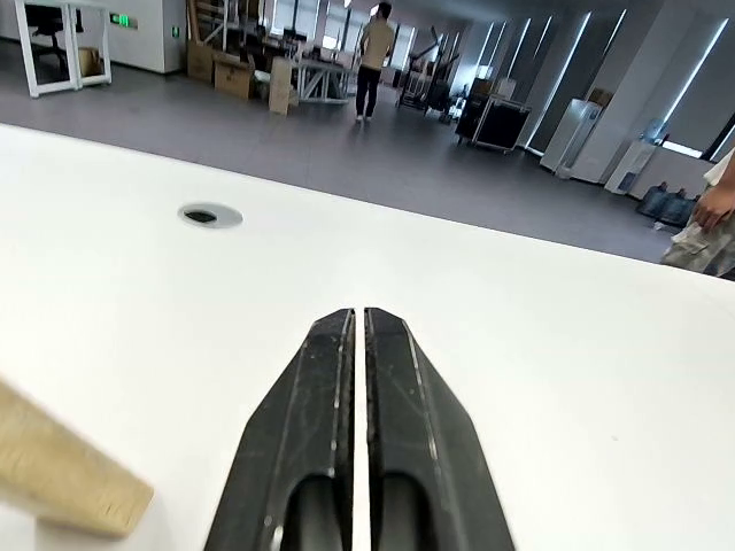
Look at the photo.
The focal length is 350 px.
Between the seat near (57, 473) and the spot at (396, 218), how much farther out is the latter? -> Depth difference is 0.351 m.
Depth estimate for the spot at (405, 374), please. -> Estimated at 0.067 m.
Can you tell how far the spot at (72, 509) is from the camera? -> Approximately 0.103 m.
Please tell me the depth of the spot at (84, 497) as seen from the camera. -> Its depth is about 0.105 m.
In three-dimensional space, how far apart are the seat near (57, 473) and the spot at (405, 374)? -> Just about 0.103 m.
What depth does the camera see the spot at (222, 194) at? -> 0.378 m or so.
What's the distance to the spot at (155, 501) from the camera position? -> I'd estimate 0.139 m.
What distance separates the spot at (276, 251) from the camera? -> It's about 0.314 m away.
